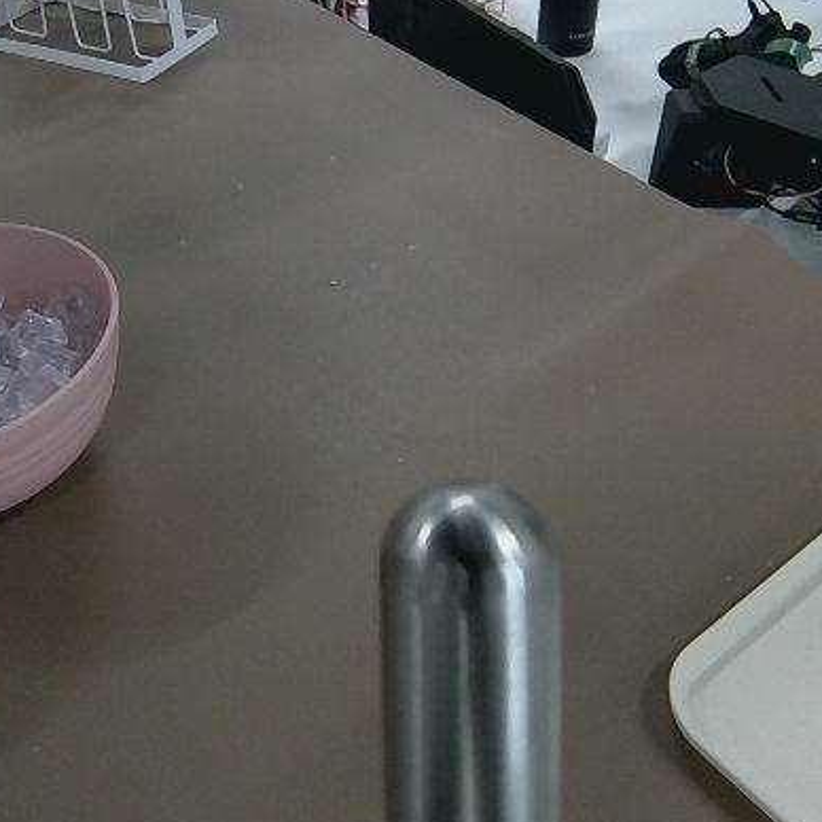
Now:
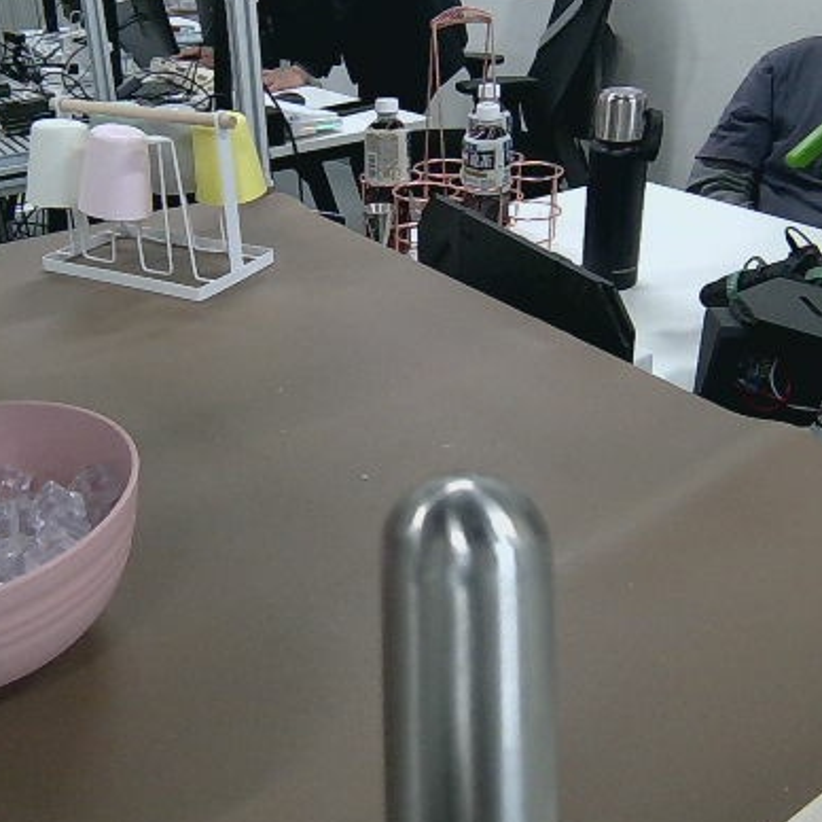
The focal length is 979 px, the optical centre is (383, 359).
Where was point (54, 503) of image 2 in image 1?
[34, 332]
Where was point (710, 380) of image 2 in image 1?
[667, 164]
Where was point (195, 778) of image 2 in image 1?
[201, 587]
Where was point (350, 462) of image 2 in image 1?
[318, 267]
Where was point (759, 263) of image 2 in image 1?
[720, 35]
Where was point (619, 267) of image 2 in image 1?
[576, 32]
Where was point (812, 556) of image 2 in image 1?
[760, 356]
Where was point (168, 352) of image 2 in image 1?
[118, 144]
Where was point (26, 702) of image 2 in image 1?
[30, 521]
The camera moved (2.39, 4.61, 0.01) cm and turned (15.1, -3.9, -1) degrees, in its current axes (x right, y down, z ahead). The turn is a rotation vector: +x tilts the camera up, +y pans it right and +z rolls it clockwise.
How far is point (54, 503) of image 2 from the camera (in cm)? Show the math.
Match in image 1: (34, 332)
Lens distortion: small
With the camera's turn undone = (34, 332) rotated by (-15.1, 3.9, 1) degrees = (98, 587)
Parallax in y = 587 - 503 = 84 px
Pixels from centre = 587 - 359 = 228 px
Depth = (focal length * move down - pixels from centre * move ahead) / parallax = (979 * 4.61 - 228 * 0.01) / 84 = (4513.19 - 2.28) / 84 = 4510.91 / 84 = 53.7 cm
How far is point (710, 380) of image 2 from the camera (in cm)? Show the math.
Match in image 1: (667, 164)
Lens distortion: small
With the camera's turn undone = (667, 164) rotated by (-15.1, 3.9, 1) degrees = (737, 429)
Parallax in y = 429 - 380 = 49 px
Pixels from centre = 429 - 359 = 70 px
Depth = (focal length * move down - pixels from centre * move ahead) / parallax = (979 * 4.61 - 70 * 0.01) / 49 = (4513.19 - 0.7) / 49 = 4512.49 / 49 = 92.1 cm
